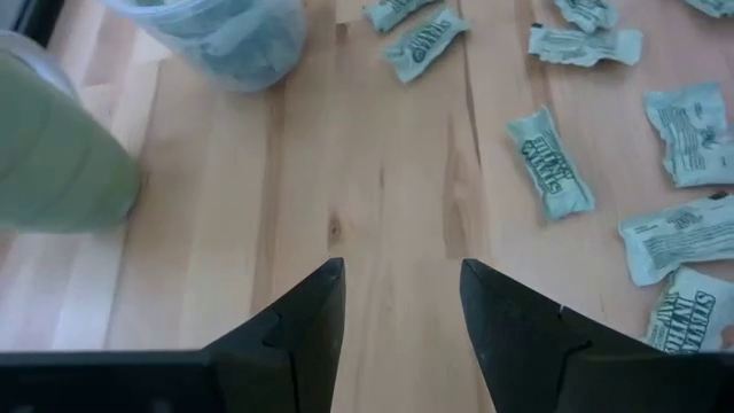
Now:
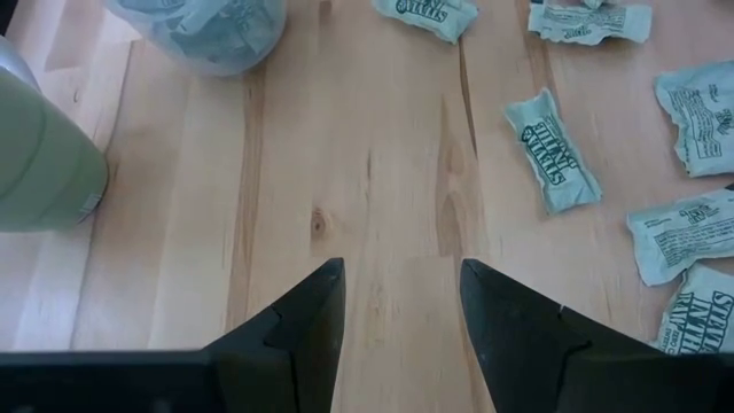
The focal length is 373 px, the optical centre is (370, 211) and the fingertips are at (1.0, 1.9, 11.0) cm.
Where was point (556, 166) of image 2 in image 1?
[553, 176]
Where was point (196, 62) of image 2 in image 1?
[223, 79]
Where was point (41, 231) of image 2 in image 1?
[81, 234]
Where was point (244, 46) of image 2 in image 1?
[267, 65]
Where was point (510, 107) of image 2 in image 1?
[512, 123]
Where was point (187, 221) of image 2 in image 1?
[213, 227]
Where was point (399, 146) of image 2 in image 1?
[409, 157]
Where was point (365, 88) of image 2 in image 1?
[378, 105]
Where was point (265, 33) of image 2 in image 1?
[286, 54]
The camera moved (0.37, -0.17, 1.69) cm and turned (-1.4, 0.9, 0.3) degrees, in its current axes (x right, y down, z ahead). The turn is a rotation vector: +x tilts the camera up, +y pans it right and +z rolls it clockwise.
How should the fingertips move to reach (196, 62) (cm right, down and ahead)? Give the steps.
In image 1: (223, 79)
Lens distortion: small
Without the rotation = (223, 79) rotated by (1.4, -0.9, -0.3) degrees = (214, 69)
Disparity in x = 214 - 196 = 18 px
Pixels from centre = 214 - 370 = -156 px
Depth = (focal length × move right - pixels from centre × move ahead) / disparity = (373 × 0.37 - (-156) × 1.69) / 18 = (138.01 - (-263.64)) / 18 = 401.65 / 18 = 22.3 cm
Right of the camera = (x - centre x) × depth / focal length = (196 - 370) × 22.3 / 373 = -10.4 cm
Down from the camera = (y - centre y) × depth / focal length = (62 - 211) × 22.3 / 373 = -8.9 cm
Offset = (right, down, depth) - fingertips = (-10.4, -8.9, 22.3) - (1.0, 1.9, 11.0) = (-11.4, -10.8, 11.3) cm
Between the fingers? no
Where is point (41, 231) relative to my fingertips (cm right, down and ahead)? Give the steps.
In image 1: (81, 234)
Lens distortion: small
Without the rotation = (81, 234) rotated by (1.4, -0.9, -0.3) degrees = (72, 227)
Disparity in x = 72 - 41 = 31 px
Pixels from centre = 72 - 370 = -298 px
Depth = (focal length × move right - pixels from centre × move ahead) / disparity = (373 × 0.37 - (-298) × 1.69) / 31 = (138.01 - (-503.62)) / 31 = 641.63 / 31 = 20.7 cm
Right of the camera ≈ -18.5 cm
Down from the camera ≈ 1.1 cm
Offset = (right, down, depth) - fingertips = (-18.5, 1.1, 20.7) - (1.0, 1.9, 11.0) = (-19.5, -0.8, 9.7) cm
Between the fingers? no
